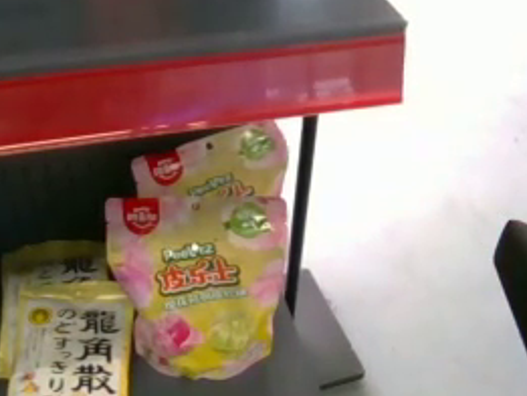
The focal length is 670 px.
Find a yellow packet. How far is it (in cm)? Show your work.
Pixel: (65, 390)
Edges: (16, 357), (127, 363)
Apparent span = sqrt((127 - 16)**2 + (363 - 357)**2) = 111 px
True span ~ 12.0 cm
Distance = focal length * true span / apparent span = 670 * 12.0 / 111 = 72.4 cm
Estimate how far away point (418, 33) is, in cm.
225.5
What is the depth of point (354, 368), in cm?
133.0
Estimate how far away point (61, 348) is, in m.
0.732
